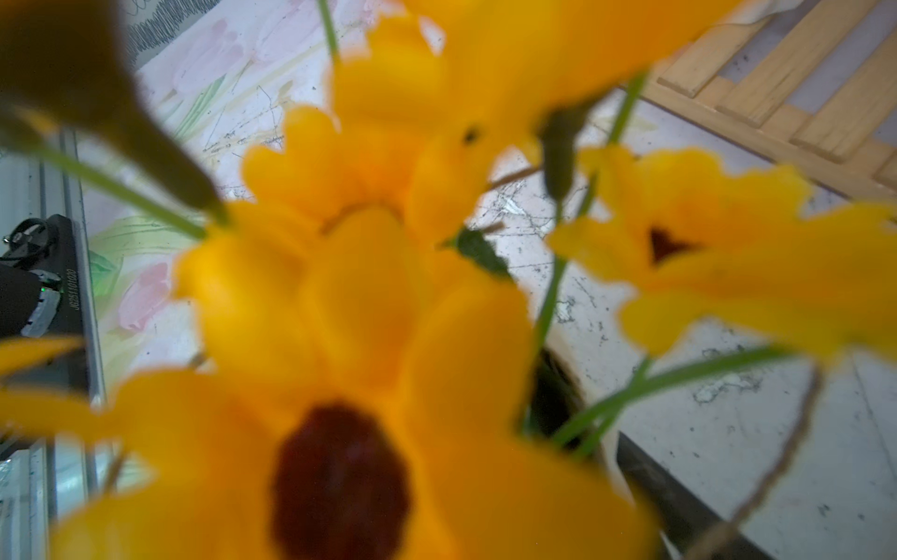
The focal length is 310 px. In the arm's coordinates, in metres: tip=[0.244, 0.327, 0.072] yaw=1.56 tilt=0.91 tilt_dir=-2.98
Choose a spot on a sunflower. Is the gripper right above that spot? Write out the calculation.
Sunflower: pixel (285, 494)
Where the gripper would land: (473, 444)
Gap right in the image: about -0.021 m
Gap up in the image: about -0.004 m
Image right, in the arm's axes = (cos(yaw), sin(yaw)) = (cos(1.56), sin(1.56)) = (0.011, 1.000)
Image up, in the arm's axes = (-sin(yaw), cos(yaw)) = (-1.000, 0.011)
Move = gap right * image right + gap up * image up = -0.021 * (0.011, 1.000) + (-0.004) * (-1.000, 0.011) = (0.004, -0.021) m
Goal = tip + move = (0.244, 0.327) + (0.004, -0.021) = (0.248, 0.306) m
Distance to move = sqrt(0.004^2 + (-0.021)^2) = 0.021 m
Lined up (within 0.02 m)? 0.021 >= 0.02, so no
